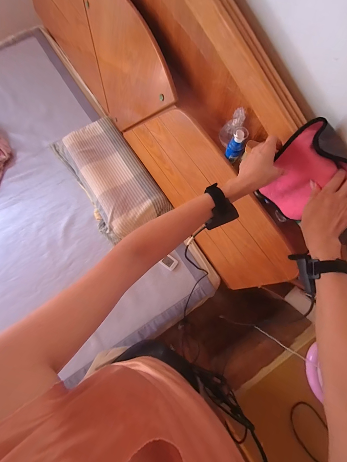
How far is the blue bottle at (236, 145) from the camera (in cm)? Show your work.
Endpoints: (246, 128), (228, 160)
True size ~ 9.7 cm
Size in pixels = sqrt((246 - 228)**2 + (160 - 128)**2) = 37 px
Focal length ~ 210 px
Distance = focal length * true size / size in pixels = 210 * 9.7 / 37 = 55.1 cm
